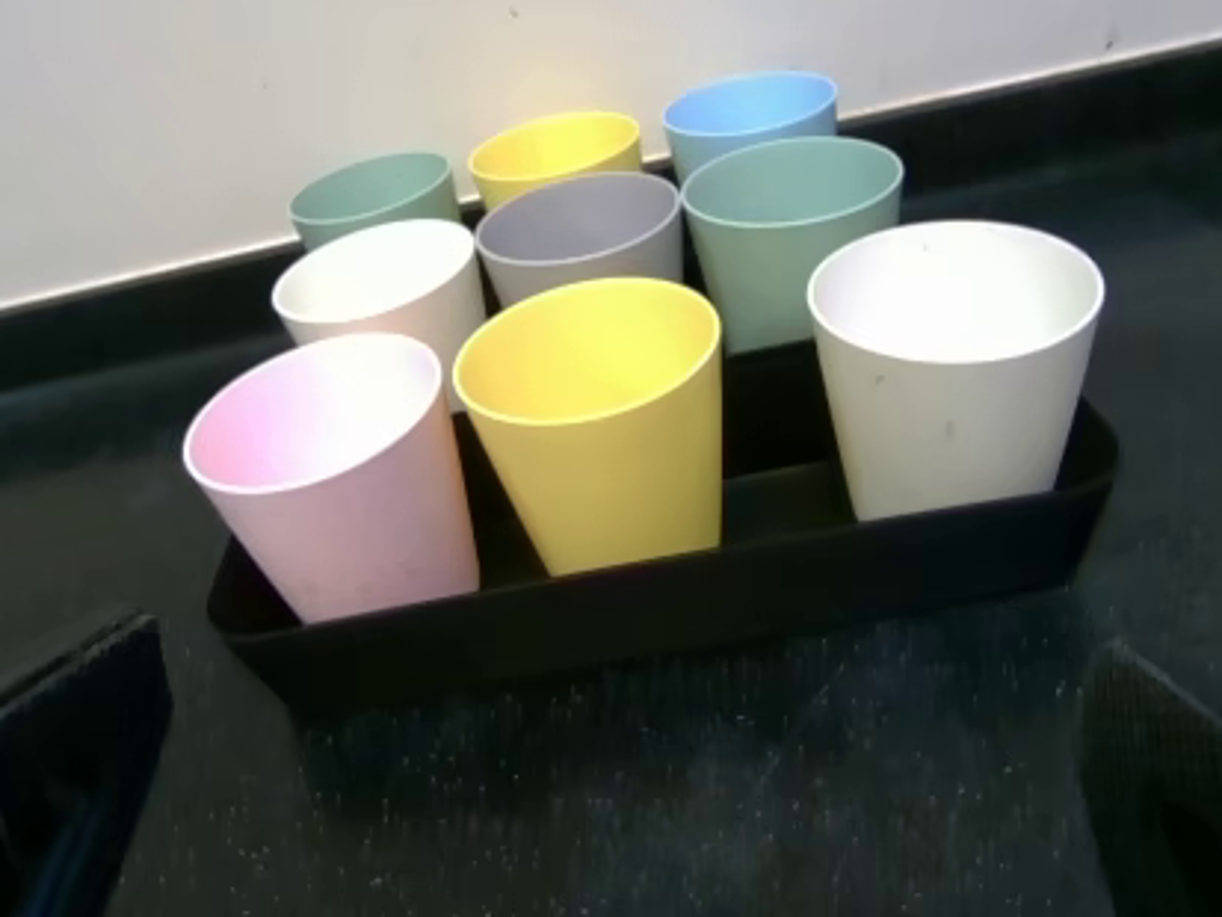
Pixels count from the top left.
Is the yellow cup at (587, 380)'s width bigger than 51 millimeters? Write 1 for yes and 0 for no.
1
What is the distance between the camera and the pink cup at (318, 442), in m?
I'd estimate 0.303 meters.
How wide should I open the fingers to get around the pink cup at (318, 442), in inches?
Looks like 2.7 inches.
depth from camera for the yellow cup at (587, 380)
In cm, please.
Estimated at 31.0 centimeters.
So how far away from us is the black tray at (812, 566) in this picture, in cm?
That's 26.6 centimeters.
